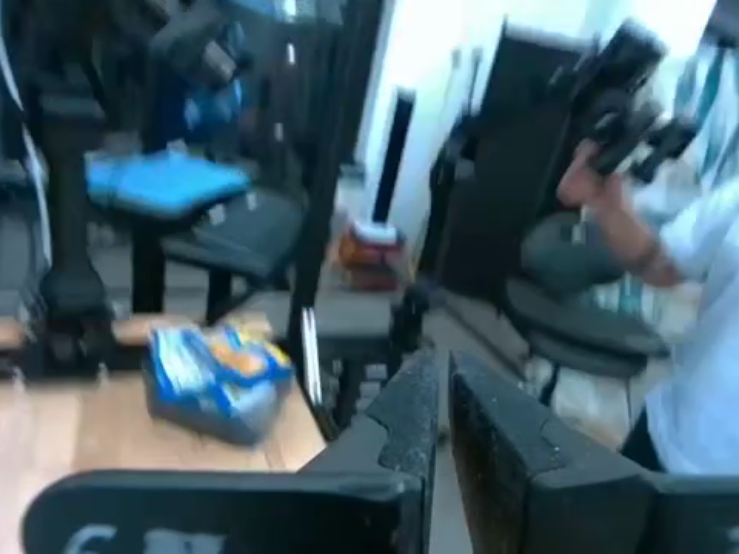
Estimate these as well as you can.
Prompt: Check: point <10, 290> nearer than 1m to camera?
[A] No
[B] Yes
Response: [A] No

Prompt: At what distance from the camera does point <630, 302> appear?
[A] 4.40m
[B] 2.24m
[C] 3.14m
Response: [B] 2.24m

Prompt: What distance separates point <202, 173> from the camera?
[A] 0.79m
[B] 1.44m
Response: [B] 1.44m

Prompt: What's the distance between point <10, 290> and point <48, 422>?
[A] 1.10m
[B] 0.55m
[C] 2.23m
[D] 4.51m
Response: [C] 2.23m

